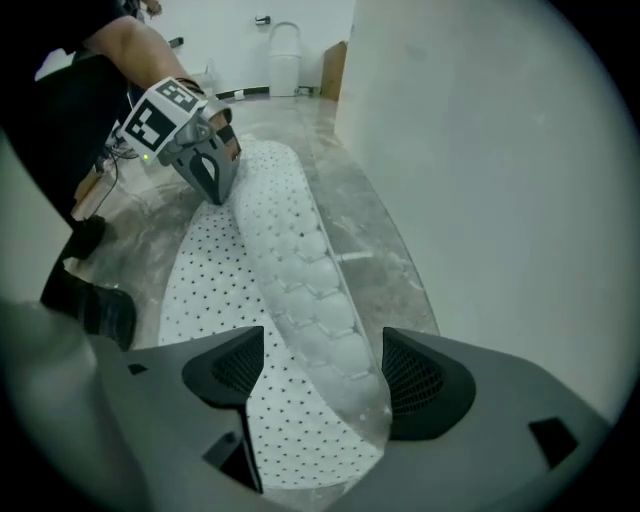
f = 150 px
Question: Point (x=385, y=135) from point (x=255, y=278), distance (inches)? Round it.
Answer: 13in

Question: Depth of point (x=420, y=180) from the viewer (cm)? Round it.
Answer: 18cm

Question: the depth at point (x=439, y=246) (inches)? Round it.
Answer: 7in

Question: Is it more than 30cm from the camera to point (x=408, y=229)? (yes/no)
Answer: no

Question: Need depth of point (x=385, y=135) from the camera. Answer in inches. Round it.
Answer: 9in

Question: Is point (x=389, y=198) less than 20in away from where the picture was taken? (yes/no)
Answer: yes

